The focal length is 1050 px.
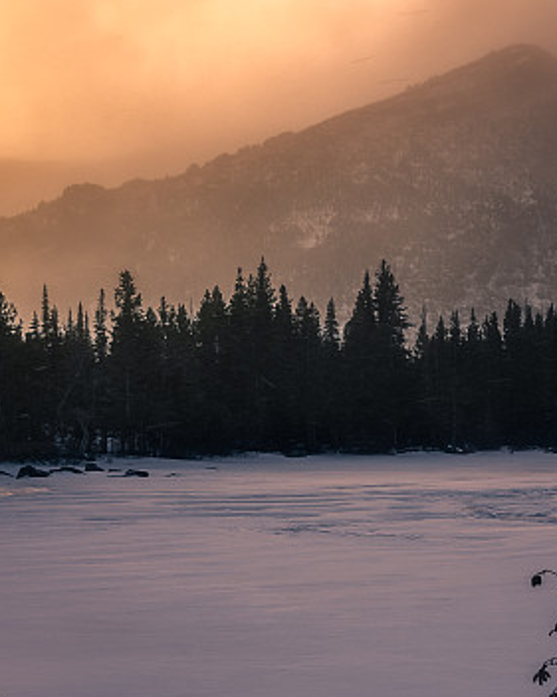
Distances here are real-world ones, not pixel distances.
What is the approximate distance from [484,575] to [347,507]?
58.4 ft

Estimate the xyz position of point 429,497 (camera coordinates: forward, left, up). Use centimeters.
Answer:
(4419, -638, -641)

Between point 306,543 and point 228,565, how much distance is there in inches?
175

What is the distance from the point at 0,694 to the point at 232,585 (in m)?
9.36

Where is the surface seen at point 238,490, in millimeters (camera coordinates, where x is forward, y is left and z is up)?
(52261, 1960, -7161)

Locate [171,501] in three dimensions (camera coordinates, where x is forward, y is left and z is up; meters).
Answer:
(44.98, 4.57, -6.67)

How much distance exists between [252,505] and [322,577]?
63.5ft

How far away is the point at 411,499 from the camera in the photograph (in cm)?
4349

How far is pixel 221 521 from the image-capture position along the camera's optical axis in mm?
35823

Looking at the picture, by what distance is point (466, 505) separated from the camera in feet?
132

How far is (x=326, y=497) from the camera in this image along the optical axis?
4542cm

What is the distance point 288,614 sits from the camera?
1861cm

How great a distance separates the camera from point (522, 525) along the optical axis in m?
32.6

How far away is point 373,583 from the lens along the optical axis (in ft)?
72.2

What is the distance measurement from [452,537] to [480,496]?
52.2ft

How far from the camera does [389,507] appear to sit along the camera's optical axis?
3999cm

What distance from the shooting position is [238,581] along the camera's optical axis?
22.7 metres
